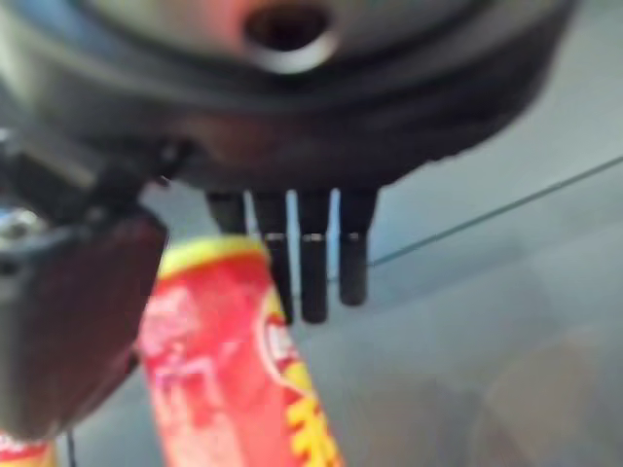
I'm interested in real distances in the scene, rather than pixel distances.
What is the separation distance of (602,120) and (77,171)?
12.74 inches

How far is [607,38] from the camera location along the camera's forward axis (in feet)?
0.745

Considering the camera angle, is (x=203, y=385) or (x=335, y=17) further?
(x=203, y=385)

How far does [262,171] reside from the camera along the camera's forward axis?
6.9cm

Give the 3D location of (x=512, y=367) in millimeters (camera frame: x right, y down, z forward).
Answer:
(142, 87, 206)

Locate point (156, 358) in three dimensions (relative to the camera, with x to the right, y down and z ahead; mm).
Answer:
(-60, 45, 114)

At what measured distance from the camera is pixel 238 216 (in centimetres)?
12.4

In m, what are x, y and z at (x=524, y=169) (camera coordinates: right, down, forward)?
(0.169, -0.058, 0.232)

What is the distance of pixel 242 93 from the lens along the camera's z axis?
0.050 m

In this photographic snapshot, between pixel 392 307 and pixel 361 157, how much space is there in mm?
207

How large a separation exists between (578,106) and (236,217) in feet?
0.909

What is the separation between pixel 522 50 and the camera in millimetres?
50

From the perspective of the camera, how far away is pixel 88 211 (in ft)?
0.227

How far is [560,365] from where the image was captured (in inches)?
7.67

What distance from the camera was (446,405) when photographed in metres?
0.218

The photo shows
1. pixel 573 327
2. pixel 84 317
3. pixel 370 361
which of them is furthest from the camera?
pixel 370 361

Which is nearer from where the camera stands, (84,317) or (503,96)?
(503,96)

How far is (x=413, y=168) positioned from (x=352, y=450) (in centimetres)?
24.8

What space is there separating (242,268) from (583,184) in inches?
9.87

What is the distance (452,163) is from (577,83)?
10.9 centimetres

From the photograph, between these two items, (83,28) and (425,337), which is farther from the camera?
(425,337)

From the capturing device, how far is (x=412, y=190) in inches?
10.52

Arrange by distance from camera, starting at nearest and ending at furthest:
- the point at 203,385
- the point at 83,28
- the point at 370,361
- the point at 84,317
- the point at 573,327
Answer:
the point at 83,28
the point at 84,317
the point at 203,385
the point at 573,327
the point at 370,361
